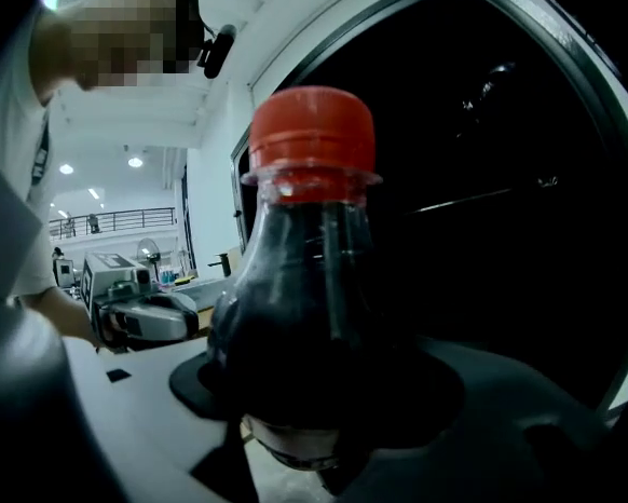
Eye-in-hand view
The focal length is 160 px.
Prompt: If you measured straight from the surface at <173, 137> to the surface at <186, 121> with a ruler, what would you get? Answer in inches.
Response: 12.0in

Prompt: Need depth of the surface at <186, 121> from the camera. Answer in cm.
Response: 155.9cm

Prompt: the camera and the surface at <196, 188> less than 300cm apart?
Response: Yes

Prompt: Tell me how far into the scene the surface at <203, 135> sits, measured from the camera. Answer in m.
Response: 1.689m

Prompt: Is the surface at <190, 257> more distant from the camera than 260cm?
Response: Yes

